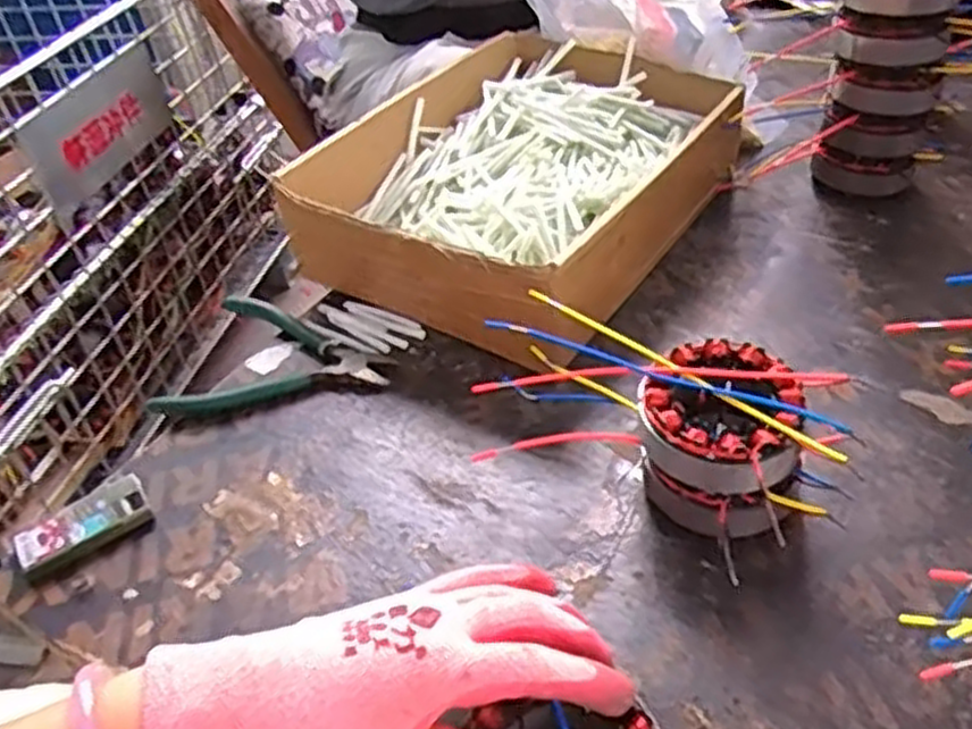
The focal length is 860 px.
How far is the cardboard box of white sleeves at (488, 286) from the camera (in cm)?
69.4
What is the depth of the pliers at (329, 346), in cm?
58.4
